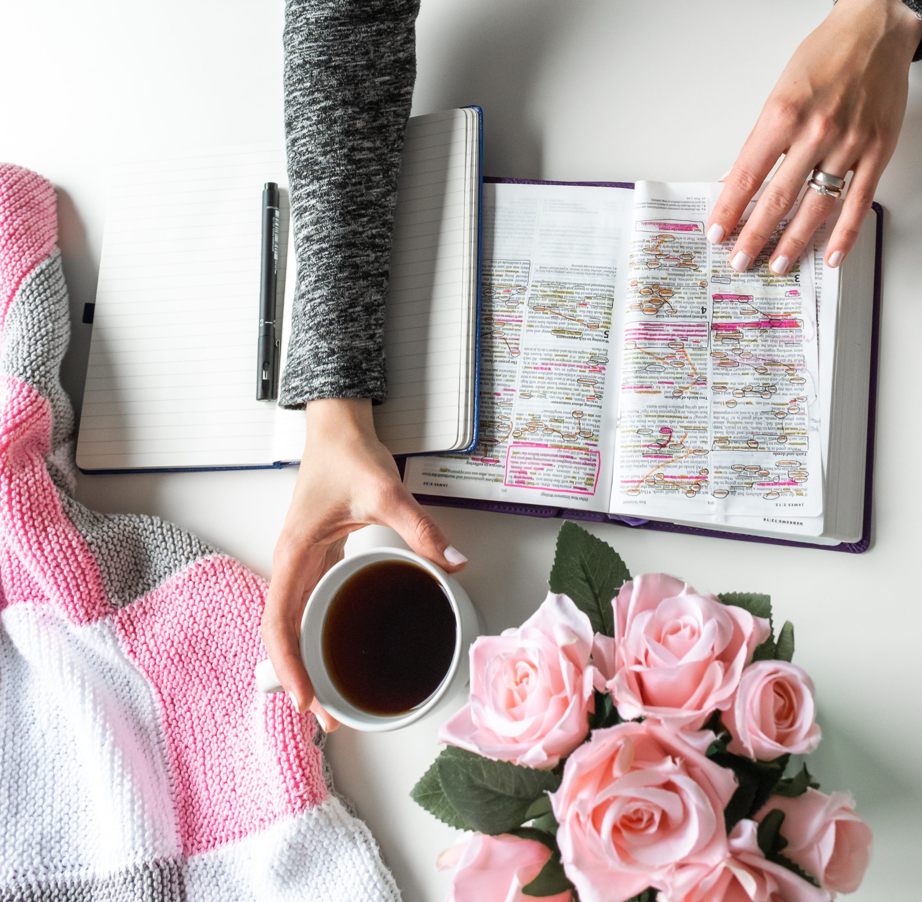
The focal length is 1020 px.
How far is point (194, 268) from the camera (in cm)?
68.7
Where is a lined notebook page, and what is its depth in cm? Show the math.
Position in the image: (430, 287)
Endpoints: (419, 450), (441, 112)
Span in pixels = √((441 - 419)² + (450 - 112)²) = 339 px
Actual span ≈ 21.2 cm
Distance from the camera = focal length · actual span / span in pixels = 1020 · 21.2 / 339 = 63.8 cm
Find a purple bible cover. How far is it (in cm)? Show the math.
Position in the image: (700, 531)
Endpoints: (420, 502), (873, 413)
Span in pixels = √((873 - 420)² + (502 - 413)²) = 462 px
Actual span ≈ 27.6 cm
Distance from the camera = focal length · actual span / span in pixels = 1020 · 27.6 / 462 = 60.9 cm
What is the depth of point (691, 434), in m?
0.597
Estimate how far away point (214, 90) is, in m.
0.726
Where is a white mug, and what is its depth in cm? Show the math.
Position in the image: (316, 649)
Endpoints: (257, 681), (477, 612)
Span in pixels = √((477 - 257)² + (681 - 612)²) = 231 px
Actual span ≈ 12.1 cm
Distance from the camera = focal length · actual span / span in pixels = 1020 · 12.1 / 231 = 53.4 cm
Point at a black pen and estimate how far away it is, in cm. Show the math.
Position in the image: (267, 300)
Endpoints: (265, 399), (271, 182)
Span in pixels = √((271 - 265)² + (399 - 182)²) = 217 px
Actual span ≈ 14.2 cm
Distance from the camera = focal length · actual span / span in pixels = 1020 · 14.2 / 217 = 66.7 cm
